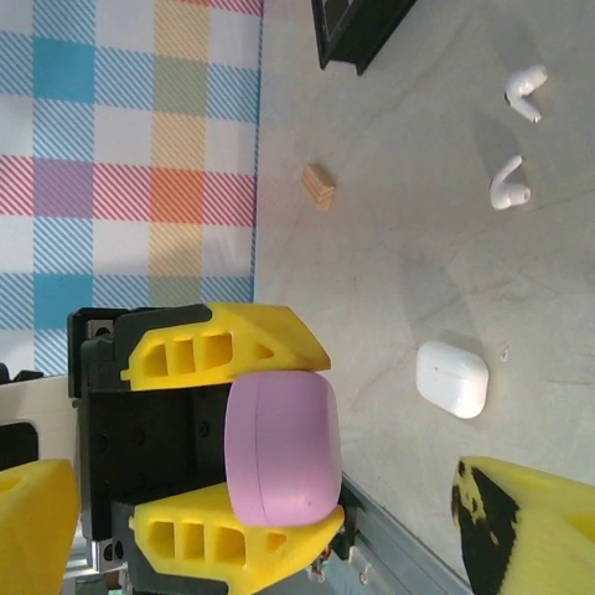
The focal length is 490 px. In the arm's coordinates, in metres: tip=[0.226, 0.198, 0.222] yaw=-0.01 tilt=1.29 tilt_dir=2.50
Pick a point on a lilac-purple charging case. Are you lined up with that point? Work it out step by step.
Lilac-purple charging case: pixel (282, 415)
Spot straight below the gripper: right of the picture
Gap right in the picture ≈ -0.020 m
Gap up in the picture ≈ 0.011 m
Picture right, in the arm's axes = (cos(yaw), sin(yaw)) = (cos(-0.01), sin(-0.01)) = (1.000, -0.010)
Picture up, in the arm's axes = (-sin(yaw), cos(yaw)) = (0.010, 1.000)
Move = gap right × picture right + gap up × picture up = -0.020 × (1.000, -0.010) + 0.011 × (0.010, 1.000) = (-0.020, 0.011) m
Goal = tip + move = (0.226, 0.198) + (-0.020, 0.011) = (0.206, 0.209) m
Distance to move = √((-0.020)² + 0.011²) = 0.023 m
Lined up (within 0.02 m)? 0.023 ≥ 0.02, so no
